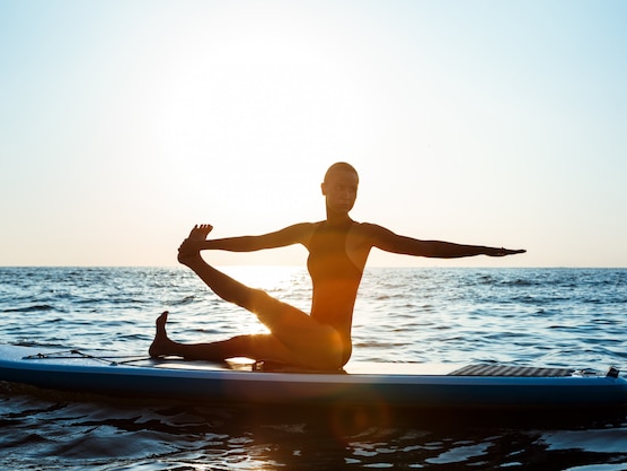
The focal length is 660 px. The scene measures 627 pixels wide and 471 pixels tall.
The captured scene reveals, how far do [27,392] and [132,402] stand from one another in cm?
112

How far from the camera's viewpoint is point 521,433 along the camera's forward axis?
4938 mm

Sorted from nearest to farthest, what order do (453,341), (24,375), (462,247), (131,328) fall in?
(462,247) < (24,375) < (453,341) < (131,328)

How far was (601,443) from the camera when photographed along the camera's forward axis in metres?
4.69

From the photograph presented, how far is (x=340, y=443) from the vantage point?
461cm

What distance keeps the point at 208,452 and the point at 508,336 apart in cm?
864

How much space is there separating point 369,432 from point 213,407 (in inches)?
56.4

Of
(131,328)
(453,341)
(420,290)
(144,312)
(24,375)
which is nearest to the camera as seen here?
(24,375)

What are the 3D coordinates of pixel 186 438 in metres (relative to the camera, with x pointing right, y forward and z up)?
(-0.91, 4.76, -1.46)

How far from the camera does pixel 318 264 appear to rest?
546cm

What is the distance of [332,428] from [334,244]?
4.73 feet

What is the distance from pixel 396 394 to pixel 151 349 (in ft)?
8.26

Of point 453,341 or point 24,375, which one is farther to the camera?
point 453,341

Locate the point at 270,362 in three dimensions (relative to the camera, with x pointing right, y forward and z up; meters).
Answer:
(-0.39, 5.94, -1.13)

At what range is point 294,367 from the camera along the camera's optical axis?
578 centimetres

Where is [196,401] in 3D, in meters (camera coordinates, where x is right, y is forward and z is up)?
(-0.98, 5.57, -1.40)

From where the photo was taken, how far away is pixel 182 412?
5510 millimetres

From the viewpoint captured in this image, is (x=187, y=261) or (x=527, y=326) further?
(x=527, y=326)

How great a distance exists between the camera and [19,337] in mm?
11365

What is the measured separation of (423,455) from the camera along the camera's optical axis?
432 cm

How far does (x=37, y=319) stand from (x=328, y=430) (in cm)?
1205

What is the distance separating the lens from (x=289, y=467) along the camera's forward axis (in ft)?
13.2

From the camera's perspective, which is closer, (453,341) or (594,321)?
(453,341)
